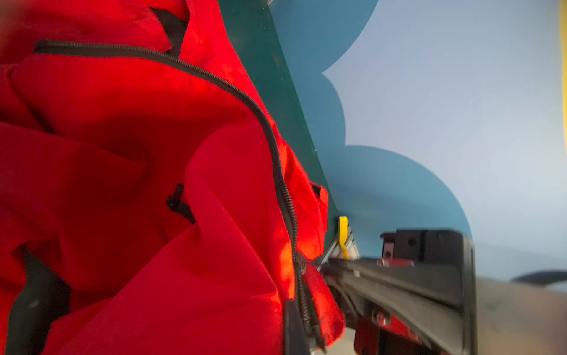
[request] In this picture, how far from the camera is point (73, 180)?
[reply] Somewhere near 17.5 centimetres.
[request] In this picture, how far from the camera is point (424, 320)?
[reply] Somewhere near 11.1 centimetres.
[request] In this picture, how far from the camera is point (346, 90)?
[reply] Somewhere near 58.1 centimetres.
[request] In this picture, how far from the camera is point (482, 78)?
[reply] Somewhere near 42.2 centimetres.
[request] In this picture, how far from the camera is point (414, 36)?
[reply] Somewhere near 45.4 centimetres.
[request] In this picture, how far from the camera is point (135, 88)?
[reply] Somewhere near 20.1 centimetres.
